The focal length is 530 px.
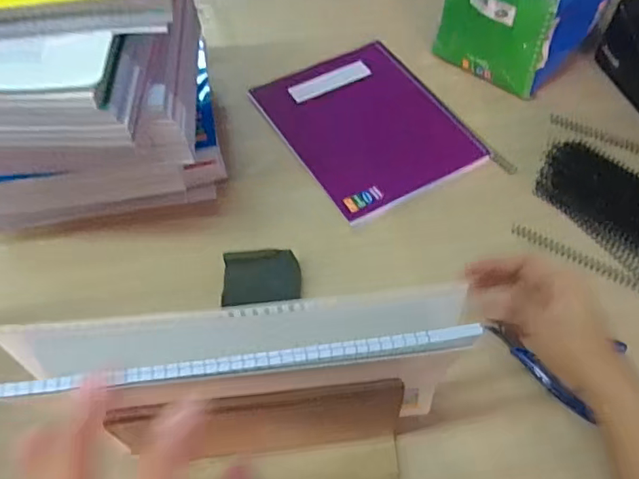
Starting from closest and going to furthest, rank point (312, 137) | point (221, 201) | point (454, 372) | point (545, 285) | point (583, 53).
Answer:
1. point (545, 285)
2. point (454, 372)
3. point (221, 201)
4. point (312, 137)
5. point (583, 53)

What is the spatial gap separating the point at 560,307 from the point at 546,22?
15.36 inches

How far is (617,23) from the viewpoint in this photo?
711 mm

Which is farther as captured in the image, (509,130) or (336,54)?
(336,54)

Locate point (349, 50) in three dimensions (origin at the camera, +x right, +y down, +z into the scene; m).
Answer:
(0.048, -0.283, 0.801)

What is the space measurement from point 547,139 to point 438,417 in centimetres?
40.0

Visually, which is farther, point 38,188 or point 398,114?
point 398,114

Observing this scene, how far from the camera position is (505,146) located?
2.175 feet

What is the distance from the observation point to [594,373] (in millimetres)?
383

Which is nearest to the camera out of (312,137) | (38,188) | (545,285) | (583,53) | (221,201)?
(545,285)

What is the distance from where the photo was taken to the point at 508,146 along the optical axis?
0.662 meters

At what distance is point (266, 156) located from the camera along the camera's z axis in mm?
669

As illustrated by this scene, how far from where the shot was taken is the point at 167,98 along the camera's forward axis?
470mm

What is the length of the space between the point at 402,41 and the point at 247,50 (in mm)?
233

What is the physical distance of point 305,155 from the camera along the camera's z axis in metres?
0.674

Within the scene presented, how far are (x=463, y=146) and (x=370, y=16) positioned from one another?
1.048 ft

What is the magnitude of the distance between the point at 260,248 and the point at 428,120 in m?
0.288

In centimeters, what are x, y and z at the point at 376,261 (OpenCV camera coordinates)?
(6.1, 2.4, 54.7)

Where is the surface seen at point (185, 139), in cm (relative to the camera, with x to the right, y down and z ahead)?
(-11.7, -8.8, 48.5)

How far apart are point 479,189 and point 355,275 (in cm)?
18.9

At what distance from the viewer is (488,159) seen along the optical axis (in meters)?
0.635

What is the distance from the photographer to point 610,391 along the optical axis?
37.4 centimetres

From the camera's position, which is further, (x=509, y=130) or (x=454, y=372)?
(x=509, y=130)
